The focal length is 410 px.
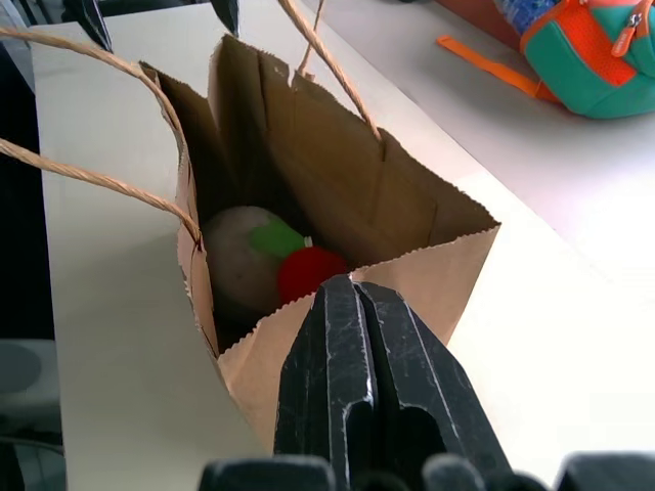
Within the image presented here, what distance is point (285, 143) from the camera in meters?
0.239

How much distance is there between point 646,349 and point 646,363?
0.011 metres

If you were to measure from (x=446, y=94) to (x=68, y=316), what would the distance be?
1.404 ft

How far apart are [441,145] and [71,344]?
352mm

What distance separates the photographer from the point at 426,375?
0.061 m

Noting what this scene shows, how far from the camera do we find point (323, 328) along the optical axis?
0.224 feet

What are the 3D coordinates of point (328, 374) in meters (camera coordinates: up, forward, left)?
(-0.019, 0.059, -0.001)

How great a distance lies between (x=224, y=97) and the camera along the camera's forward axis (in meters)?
0.228

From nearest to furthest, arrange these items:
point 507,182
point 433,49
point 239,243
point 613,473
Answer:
point 613,473
point 239,243
point 507,182
point 433,49

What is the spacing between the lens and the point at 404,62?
1.663ft

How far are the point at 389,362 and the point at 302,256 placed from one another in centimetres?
15.5

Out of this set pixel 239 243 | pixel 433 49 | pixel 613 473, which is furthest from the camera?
pixel 433 49

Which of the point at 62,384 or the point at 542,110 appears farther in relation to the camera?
the point at 542,110

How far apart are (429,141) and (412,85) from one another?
110 millimetres

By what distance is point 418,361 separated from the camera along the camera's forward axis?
6.3 centimetres

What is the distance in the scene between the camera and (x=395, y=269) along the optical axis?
0.126 meters

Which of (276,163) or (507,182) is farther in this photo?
(507,182)

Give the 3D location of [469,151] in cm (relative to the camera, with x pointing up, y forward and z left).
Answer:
(9.3, 39.2, -14.4)

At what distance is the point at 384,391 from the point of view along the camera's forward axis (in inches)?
2.35

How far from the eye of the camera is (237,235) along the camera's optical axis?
0.223 metres

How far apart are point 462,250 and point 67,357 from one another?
0.241 meters

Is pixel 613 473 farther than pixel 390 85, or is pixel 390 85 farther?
pixel 390 85

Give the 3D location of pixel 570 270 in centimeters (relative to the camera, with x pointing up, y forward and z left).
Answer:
(-1.7, 30.0, -18.7)
